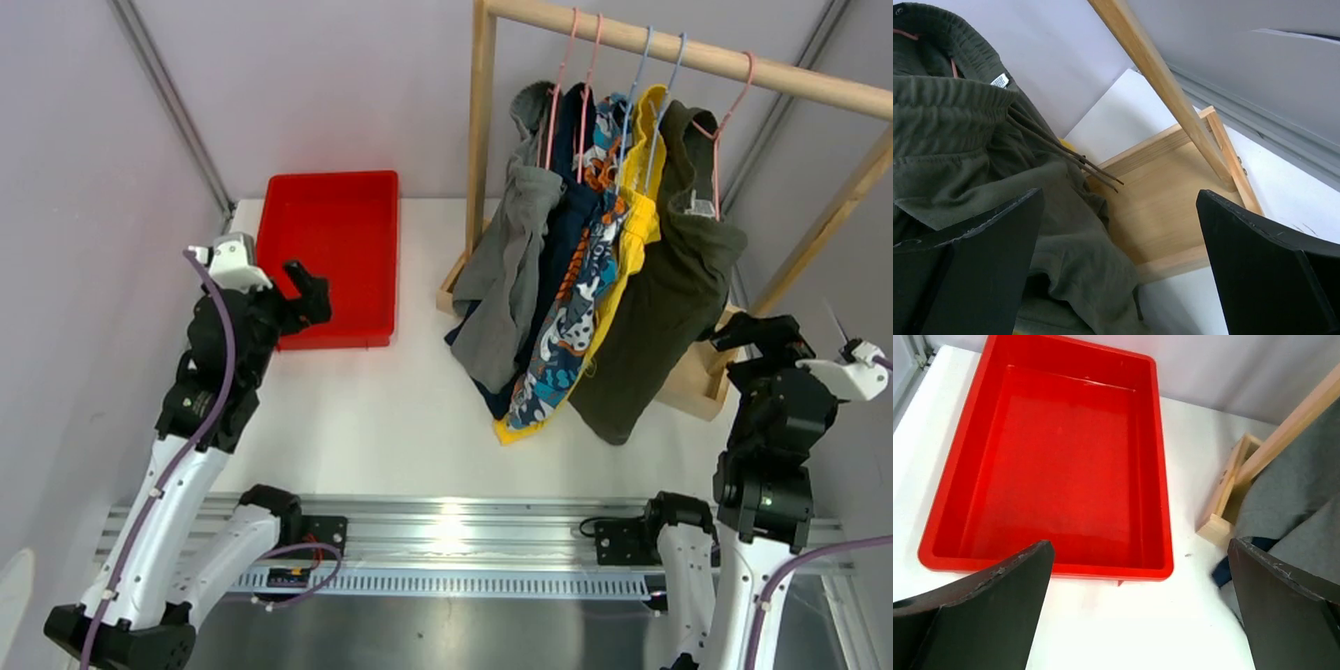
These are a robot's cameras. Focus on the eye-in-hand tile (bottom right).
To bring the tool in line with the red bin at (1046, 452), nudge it left.
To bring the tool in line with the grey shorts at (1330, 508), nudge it right.
